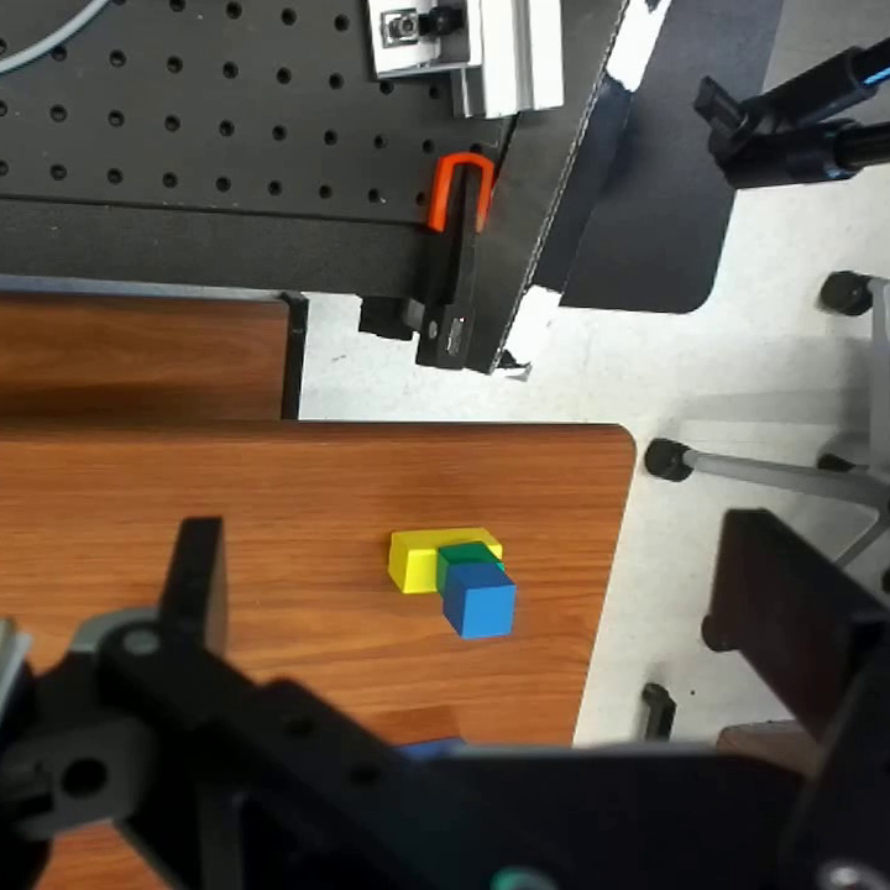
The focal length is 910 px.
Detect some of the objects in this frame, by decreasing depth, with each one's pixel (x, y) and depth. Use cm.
yellow block: [412, 566], 53.3 cm
blue cube: [478, 598], 47.9 cm
black and orange clamp: [461, 192], 46.9 cm
silver metal bracket: [504, 58], 43.1 cm

